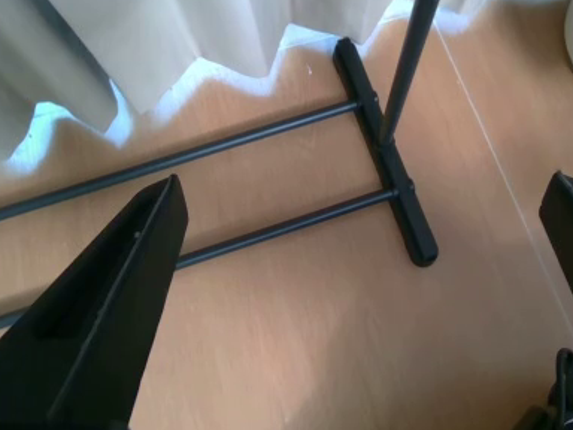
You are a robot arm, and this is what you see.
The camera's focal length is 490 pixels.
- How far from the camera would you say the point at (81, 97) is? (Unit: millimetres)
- 726 millimetres
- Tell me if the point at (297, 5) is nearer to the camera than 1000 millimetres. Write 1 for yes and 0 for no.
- 1
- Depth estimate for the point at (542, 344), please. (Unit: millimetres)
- 705 millimetres
